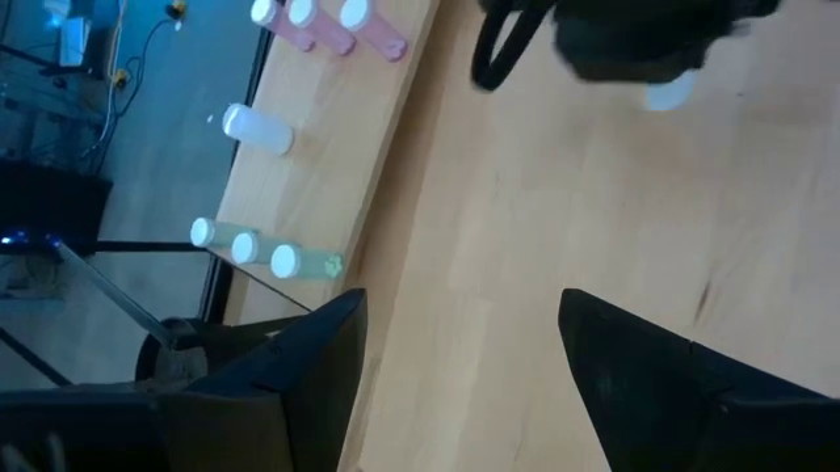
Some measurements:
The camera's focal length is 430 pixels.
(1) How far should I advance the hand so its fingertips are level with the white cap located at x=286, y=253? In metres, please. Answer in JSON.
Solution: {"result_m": 0.213}
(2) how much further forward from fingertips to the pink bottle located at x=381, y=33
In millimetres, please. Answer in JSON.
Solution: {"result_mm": 292}
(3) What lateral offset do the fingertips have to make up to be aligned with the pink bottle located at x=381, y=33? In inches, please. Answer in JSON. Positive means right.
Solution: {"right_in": -1.8}
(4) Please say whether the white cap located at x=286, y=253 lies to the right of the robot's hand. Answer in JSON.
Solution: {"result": false}
